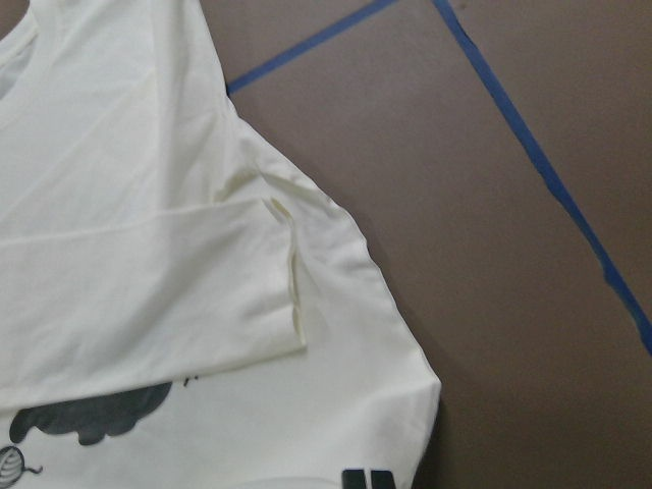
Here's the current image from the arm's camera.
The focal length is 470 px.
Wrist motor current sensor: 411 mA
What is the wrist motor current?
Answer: 411 mA
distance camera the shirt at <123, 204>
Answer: Around 37.7 centimetres.
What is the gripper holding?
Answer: It doesn't appear to be holding anything.
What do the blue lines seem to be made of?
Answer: They seem to be made of adhesive tape.
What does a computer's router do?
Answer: A router passes data between computer networks.
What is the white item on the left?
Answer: Shirt
